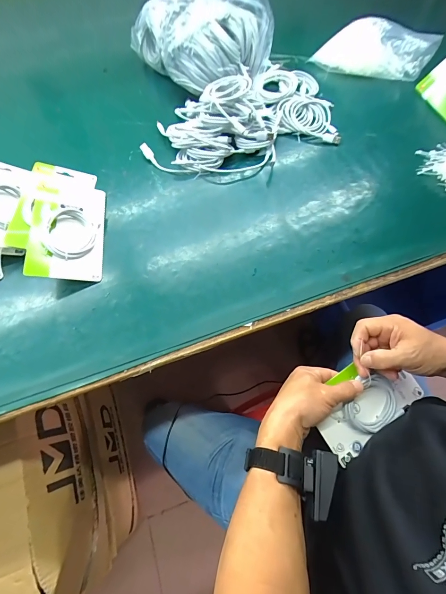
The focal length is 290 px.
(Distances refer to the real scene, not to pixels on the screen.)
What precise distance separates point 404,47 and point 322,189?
19.50 inches

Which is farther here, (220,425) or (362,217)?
(220,425)

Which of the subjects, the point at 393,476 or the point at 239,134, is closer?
the point at 393,476

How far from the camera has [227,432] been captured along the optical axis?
557mm

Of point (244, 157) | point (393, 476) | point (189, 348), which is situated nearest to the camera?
point (393, 476)

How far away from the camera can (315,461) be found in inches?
13.43

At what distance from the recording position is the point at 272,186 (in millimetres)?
519

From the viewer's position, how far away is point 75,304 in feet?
1.396

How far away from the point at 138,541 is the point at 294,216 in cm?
109.9

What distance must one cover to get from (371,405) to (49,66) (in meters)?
1.347

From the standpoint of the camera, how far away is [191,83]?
574 mm

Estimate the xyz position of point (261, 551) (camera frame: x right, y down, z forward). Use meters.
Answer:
(0.035, 0.230, 0.261)

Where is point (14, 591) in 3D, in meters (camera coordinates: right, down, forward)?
(-0.302, 0.427, 0.418)

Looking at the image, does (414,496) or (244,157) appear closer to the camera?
(414,496)

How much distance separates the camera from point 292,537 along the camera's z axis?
0.918 feet

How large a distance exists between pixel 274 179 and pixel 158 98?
34.8 centimetres

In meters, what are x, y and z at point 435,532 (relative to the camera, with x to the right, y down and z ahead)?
(0.135, 0.150, 0.183)

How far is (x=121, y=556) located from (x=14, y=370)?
2.911 feet

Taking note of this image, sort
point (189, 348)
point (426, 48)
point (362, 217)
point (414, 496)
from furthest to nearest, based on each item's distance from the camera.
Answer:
point (426, 48) → point (362, 217) → point (189, 348) → point (414, 496)

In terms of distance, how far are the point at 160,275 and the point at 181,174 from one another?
216mm

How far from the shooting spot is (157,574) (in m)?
0.890

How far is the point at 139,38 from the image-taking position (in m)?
0.634

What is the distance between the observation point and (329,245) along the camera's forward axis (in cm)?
46.3
